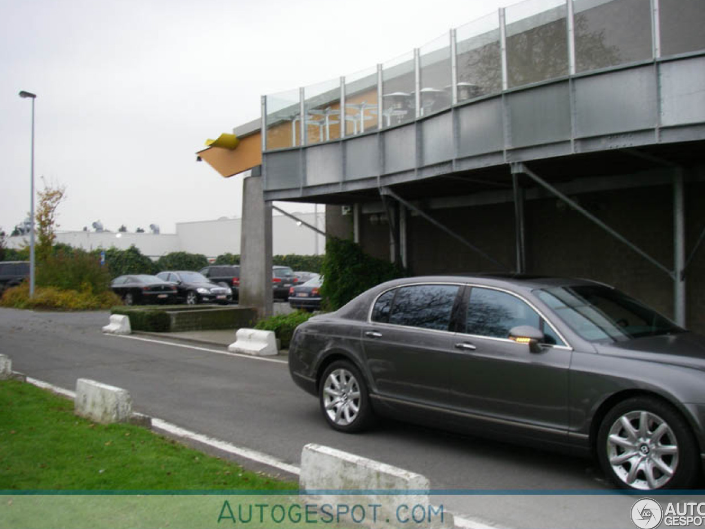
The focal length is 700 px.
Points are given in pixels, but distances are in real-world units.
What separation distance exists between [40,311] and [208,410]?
68.3ft

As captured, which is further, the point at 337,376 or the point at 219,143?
the point at 219,143

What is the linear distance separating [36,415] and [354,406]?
3269 mm

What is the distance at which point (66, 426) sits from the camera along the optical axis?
6729 mm

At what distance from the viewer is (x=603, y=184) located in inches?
513

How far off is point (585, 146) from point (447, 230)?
4.08 metres

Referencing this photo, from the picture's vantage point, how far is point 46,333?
721 inches

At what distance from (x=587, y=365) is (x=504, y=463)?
1.27 metres

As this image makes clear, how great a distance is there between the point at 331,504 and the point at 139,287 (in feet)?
86.7

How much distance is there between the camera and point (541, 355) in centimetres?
568

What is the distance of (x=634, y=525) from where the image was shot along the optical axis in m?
4.61

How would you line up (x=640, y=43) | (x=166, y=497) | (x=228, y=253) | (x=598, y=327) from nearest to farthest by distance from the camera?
(x=166, y=497), (x=598, y=327), (x=640, y=43), (x=228, y=253)

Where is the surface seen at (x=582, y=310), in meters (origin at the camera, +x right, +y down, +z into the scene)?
(1.97, 0.39, 6.00)

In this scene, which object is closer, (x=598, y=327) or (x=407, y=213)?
(x=598, y=327)

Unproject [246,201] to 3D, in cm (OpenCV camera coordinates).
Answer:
(-320, -189, 2114)

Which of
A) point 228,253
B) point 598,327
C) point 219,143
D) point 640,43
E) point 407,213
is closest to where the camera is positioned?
point 598,327

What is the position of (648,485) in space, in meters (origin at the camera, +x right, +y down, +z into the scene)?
(2.10, 1.57, 4.98)

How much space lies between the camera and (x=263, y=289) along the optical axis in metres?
20.0

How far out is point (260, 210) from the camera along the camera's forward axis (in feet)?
68.2

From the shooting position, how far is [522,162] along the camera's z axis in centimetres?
1115

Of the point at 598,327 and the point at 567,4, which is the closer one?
the point at 598,327

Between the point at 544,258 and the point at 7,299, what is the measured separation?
23.8m

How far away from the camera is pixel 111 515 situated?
439 centimetres
